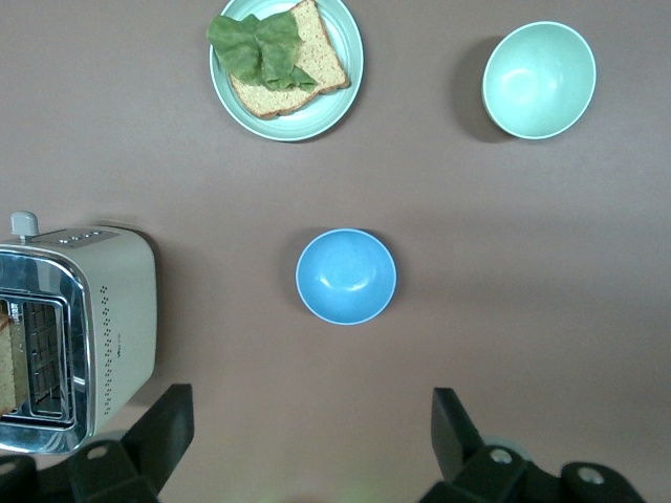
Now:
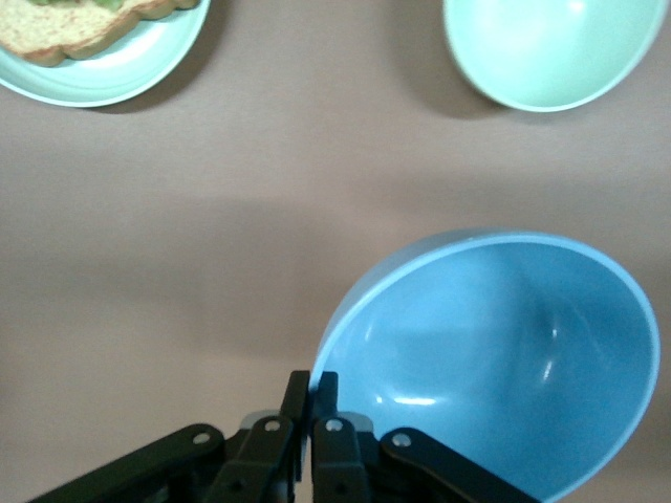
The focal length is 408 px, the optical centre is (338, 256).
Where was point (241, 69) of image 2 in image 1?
[370, 118]
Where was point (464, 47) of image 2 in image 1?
[492, 105]
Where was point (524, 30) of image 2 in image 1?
[525, 94]
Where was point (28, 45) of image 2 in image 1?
[264, 110]
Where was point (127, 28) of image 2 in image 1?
[312, 99]
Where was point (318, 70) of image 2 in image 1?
[411, 118]
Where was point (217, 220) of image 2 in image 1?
[353, 201]
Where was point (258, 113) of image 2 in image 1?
[378, 141]
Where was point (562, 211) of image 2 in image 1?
[551, 193]
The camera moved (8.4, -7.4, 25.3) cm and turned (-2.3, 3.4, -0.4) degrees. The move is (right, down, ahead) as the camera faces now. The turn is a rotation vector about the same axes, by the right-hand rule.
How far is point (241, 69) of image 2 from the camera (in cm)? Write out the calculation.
In image 1: (370, 118)
Lens distortion: small
Corrected for the turn = (370, 118) rotated by (2.3, -3.4, 0.4) degrees = (347, 100)
Shift in x = 347 - 241 = 106 px
Pixels from centre = 347 - 338 = 9 px
Depth = (focal length * move right - pixels from centre * move ahead) / shift = (408 * 8.4 - 9 * 25.3) / 106 = (3427.2 - 227.7) / 106 = 3199.5 / 106 = 30.2 cm
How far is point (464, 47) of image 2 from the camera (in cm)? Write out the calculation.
In image 1: (492, 105)
Lens distortion: small
Corrected for the turn = (492, 105) rotated by (2.3, -3.4, 0.4) degrees = (468, 90)
Shift in y = 90 - 47 = 43 px
Pixels from centre = 90 - 256 = -166 px
Depth = (focal length * move down - pixels from centre * move ahead) / shift = (408 * (-7.4) - (-166) * 25.3) / 43 = (-3019.2 - (-4199.8)) / 43 = 1180.6 / 43 = 27.5 cm
